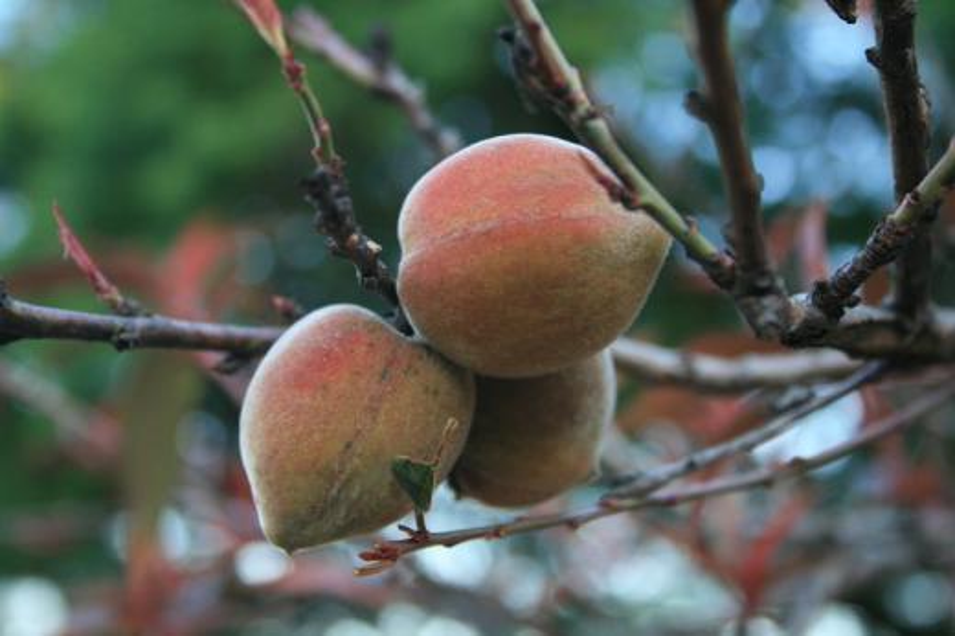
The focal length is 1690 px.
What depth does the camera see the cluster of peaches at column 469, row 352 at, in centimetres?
34.1cm

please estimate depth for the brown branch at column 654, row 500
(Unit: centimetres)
36.8cm

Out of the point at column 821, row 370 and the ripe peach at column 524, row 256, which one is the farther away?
The point at column 821, row 370

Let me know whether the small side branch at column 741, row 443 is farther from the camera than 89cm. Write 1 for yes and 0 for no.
0

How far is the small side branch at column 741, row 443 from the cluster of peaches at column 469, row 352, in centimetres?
6.8cm

